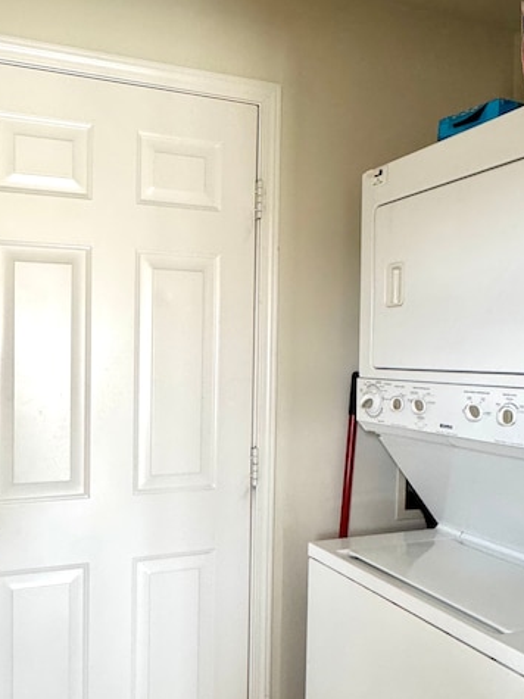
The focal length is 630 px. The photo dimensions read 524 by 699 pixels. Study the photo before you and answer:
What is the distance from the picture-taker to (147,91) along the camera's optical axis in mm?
1716

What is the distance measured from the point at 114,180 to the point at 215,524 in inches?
40.2

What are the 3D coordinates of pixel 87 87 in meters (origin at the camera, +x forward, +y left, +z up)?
(1.64, 0.47, 0.70)

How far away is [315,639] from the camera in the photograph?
65.8 inches

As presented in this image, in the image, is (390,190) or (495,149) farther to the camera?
(390,190)

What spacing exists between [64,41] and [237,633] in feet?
5.68

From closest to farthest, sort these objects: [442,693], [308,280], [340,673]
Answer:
1. [442,693]
2. [340,673]
3. [308,280]

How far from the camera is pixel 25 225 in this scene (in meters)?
1.57

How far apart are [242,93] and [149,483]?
3.78 ft

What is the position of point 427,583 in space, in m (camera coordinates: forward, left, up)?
(1.43, -0.36, -0.52)

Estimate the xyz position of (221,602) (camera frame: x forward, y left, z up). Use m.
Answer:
(1.83, 0.12, -0.75)

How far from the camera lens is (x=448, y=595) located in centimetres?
137

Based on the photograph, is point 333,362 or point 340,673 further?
point 333,362

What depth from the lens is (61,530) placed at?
5.29 feet

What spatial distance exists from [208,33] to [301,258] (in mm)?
695

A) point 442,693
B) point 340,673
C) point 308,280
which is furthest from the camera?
point 308,280

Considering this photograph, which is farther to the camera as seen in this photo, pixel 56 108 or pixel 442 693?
pixel 56 108

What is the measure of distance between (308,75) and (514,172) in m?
0.85

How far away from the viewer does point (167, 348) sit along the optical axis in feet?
5.73

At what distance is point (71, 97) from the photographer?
1623 millimetres

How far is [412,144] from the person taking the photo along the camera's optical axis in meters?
2.13

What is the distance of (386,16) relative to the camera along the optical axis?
208cm

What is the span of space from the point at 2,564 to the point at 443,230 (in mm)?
1375
